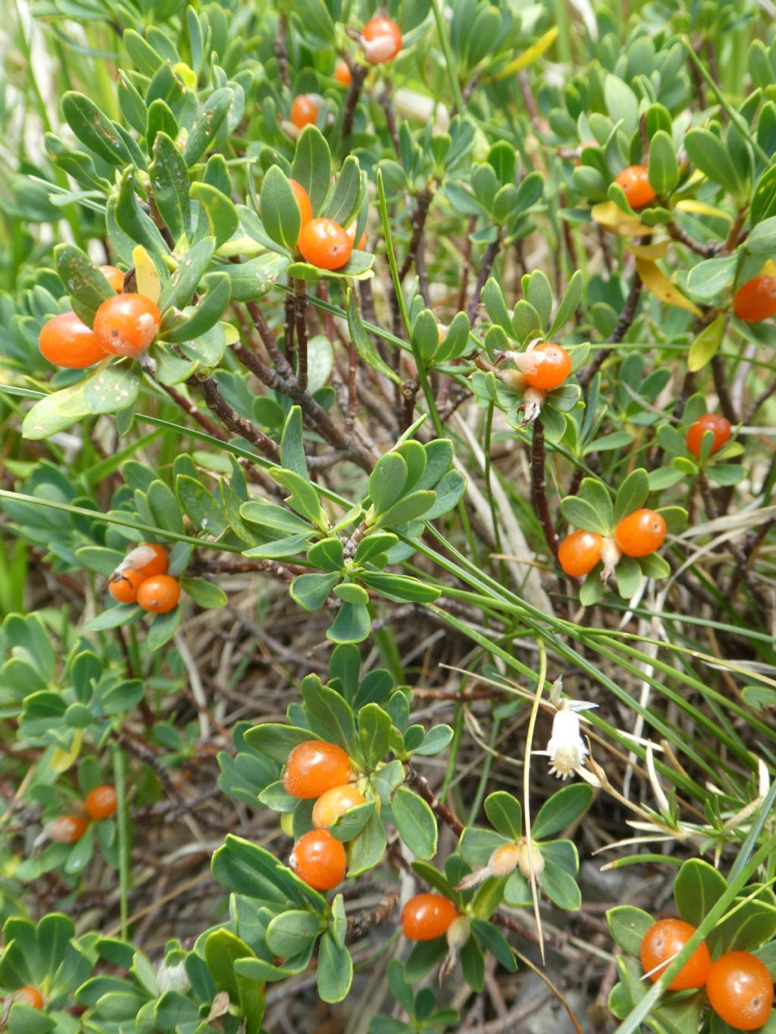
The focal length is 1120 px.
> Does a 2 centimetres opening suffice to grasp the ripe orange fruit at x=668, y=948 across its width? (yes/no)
yes
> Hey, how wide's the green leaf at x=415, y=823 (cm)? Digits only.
0.5
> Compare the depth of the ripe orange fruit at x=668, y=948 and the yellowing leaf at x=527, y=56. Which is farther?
yellowing leaf
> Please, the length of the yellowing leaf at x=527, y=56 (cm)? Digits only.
1.6
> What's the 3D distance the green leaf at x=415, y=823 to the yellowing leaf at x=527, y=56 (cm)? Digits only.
15.0
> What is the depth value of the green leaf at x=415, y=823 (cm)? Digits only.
15.0
